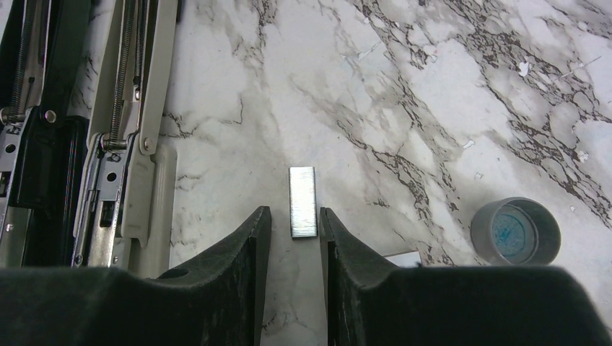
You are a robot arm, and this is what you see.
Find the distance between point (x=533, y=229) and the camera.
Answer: ~14.4cm
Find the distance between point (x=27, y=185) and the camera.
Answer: ~13.2cm
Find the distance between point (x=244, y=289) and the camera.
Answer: ~8.2cm
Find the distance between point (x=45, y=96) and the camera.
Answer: ~14.2cm
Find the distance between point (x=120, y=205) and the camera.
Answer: ~12.9cm
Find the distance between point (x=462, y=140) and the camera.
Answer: ~16.3cm
